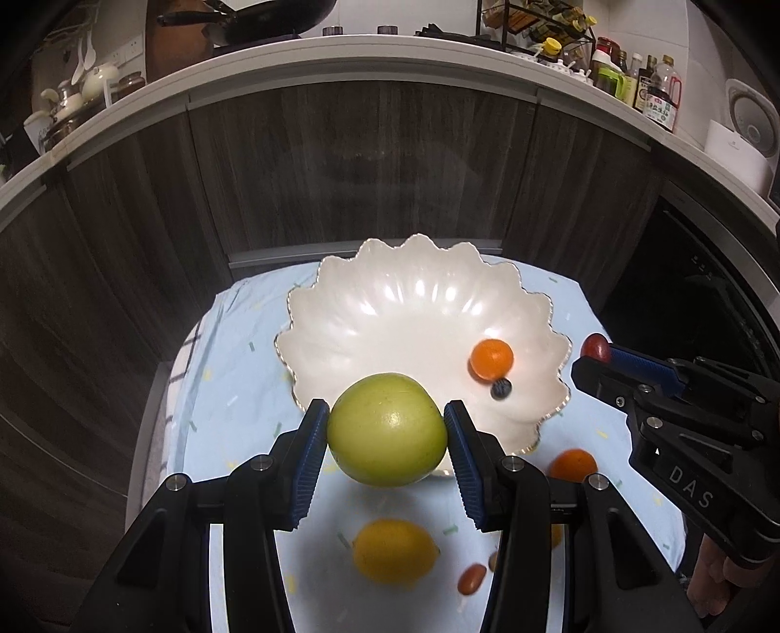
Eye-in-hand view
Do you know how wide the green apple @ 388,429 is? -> 4cm
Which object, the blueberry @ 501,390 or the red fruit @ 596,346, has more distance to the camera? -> the blueberry
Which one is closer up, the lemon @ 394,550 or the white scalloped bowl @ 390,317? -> the lemon
